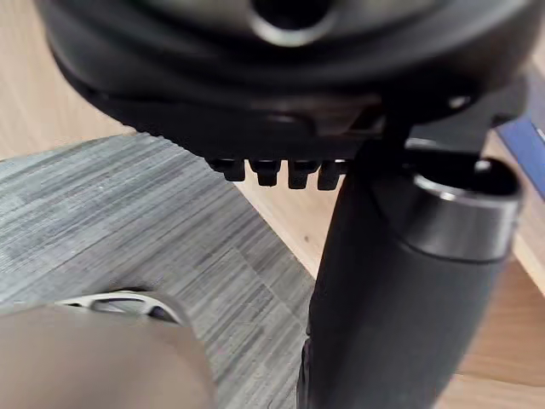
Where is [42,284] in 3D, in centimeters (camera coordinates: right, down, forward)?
(-43.3, 11.8, 45.1)

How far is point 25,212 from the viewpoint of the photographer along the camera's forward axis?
18.34 inches

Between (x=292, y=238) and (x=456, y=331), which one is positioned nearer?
(x=456, y=331)

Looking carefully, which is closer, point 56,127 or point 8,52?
point 8,52

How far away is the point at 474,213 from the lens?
39 millimetres

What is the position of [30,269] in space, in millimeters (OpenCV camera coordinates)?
(-453, 92, 449)

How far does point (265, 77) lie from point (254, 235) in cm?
62.2

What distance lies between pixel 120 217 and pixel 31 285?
18.2cm

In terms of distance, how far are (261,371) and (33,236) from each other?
1.747ft

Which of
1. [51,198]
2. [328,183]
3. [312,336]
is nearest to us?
[312,336]

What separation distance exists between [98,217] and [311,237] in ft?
1.56

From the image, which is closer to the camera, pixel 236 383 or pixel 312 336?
pixel 312 336

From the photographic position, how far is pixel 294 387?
604 millimetres

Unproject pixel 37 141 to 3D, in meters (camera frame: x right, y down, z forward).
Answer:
(-0.424, -0.132, 0.431)

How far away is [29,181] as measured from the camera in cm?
48.0

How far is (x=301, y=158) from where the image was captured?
0.234ft

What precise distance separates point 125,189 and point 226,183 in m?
0.22

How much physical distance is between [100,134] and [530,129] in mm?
702

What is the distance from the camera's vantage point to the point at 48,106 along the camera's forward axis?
381mm

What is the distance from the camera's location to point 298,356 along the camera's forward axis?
62.7 cm

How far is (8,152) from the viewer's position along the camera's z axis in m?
0.41

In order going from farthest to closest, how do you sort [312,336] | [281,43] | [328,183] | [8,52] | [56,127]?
1. [56,127]
2. [8,52]
3. [328,183]
4. [312,336]
5. [281,43]

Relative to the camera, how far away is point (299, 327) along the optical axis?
648 millimetres
